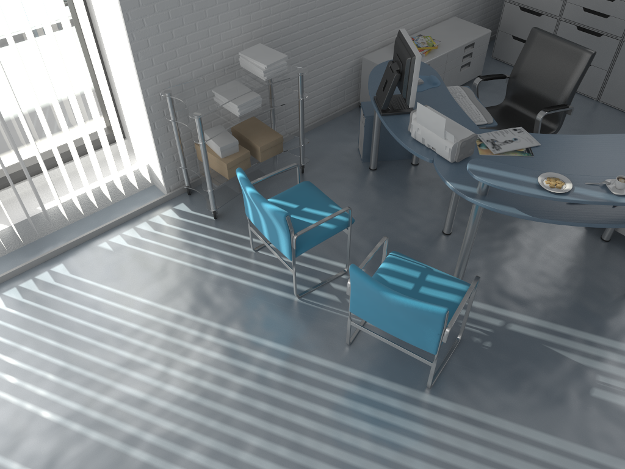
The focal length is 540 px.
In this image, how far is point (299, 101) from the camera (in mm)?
3709

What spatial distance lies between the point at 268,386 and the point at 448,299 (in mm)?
1040

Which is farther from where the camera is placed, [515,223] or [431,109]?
[515,223]

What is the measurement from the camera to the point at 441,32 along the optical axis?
4842mm

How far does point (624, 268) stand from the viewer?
3.45m

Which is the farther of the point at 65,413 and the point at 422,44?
the point at 422,44

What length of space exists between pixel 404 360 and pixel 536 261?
120 centimetres

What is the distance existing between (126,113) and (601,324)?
3.18 meters

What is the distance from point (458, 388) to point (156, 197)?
2.46 m

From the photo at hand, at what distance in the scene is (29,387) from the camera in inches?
113

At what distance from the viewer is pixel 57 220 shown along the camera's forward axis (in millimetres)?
3676

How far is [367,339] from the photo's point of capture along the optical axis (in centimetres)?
306

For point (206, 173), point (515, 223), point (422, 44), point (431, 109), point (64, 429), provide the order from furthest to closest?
point (422, 44) → point (515, 223) → point (206, 173) → point (431, 109) → point (64, 429)

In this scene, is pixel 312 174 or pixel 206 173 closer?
pixel 206 173

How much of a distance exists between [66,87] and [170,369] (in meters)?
1.75

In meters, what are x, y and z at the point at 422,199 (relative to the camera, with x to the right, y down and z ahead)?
(0.80, -0.25, 3.93)

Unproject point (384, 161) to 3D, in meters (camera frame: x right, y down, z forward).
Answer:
(0.57, -0.58, 4.27)

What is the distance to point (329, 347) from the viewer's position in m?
3.03

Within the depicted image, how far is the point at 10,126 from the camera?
11.6 feet

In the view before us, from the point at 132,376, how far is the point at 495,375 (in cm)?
195

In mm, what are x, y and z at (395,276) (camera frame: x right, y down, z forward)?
(441, 222, 2868)

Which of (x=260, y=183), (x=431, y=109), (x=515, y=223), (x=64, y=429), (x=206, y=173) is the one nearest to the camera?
(x=64, y=429)

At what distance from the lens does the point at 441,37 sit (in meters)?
4.76
